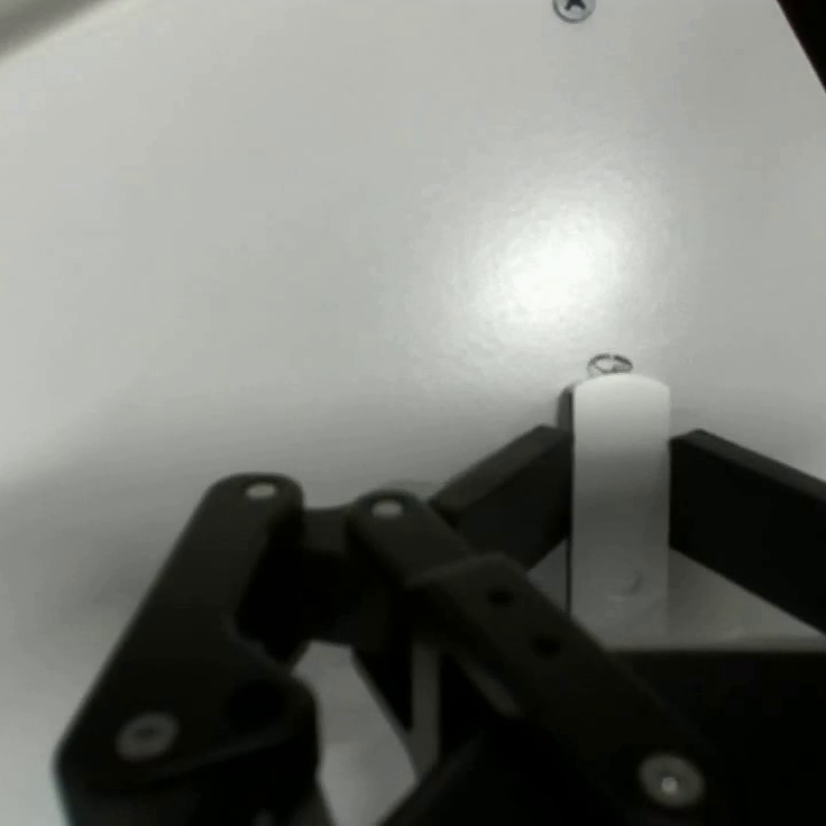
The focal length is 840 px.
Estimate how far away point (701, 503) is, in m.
0.161
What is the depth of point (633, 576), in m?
0.167
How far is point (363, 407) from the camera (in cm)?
17.9
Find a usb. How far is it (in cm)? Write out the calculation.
Pixel: (618, 539)
Edges: (571, 509), (669, 509)
Span in pixels = 669 - 571 = 98 px
Real span: about 1.9 cm
Distance from the camera = focal length * real span / span in pixels = 840 * 1.9 / 98 = 16.3 cm
